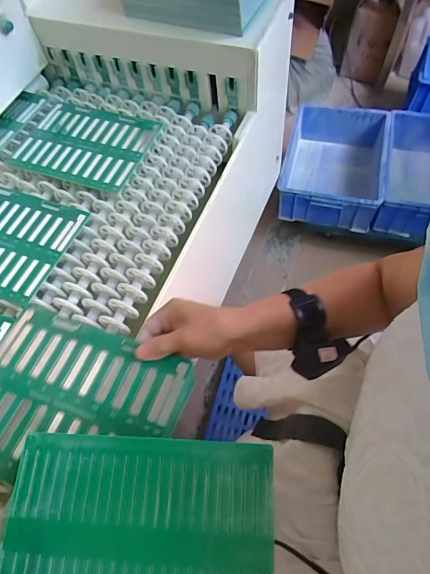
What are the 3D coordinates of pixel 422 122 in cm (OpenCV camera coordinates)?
(80.5, -63.7, 150.0)

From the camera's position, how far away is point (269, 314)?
0.42m

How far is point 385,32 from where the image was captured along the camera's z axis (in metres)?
1.70

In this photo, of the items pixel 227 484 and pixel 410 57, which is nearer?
pixel 227 484

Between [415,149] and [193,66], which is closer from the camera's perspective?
[193,66]

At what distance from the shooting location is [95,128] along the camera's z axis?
64.5 centimetres

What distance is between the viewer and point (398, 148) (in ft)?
5.19

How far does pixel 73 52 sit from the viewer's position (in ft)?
2.29

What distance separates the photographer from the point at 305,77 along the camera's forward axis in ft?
6.22

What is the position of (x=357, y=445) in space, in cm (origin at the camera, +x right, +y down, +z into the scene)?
(11.7, 13.0, 31.7)

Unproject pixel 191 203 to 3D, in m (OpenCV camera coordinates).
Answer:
(-0.036, -0.125, 0.583)

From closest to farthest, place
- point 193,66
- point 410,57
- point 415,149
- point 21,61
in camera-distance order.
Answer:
point 193,66 → point 21,61 → point 415,149 → point 410,57

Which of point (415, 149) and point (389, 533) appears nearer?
point (389, 533)

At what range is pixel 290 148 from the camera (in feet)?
5.44

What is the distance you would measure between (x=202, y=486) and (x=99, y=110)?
0.62 metres

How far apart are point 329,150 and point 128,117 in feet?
3.98

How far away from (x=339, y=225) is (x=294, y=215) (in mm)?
167

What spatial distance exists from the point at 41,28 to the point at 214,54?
0.33 m

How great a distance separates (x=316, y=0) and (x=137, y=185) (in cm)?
163.8

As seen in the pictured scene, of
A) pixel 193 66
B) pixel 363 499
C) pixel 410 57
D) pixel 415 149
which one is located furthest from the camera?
pixel 410 57

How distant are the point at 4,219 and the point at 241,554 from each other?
20.60 inches

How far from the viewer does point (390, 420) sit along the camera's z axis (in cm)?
29.5

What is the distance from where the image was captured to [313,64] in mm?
1888
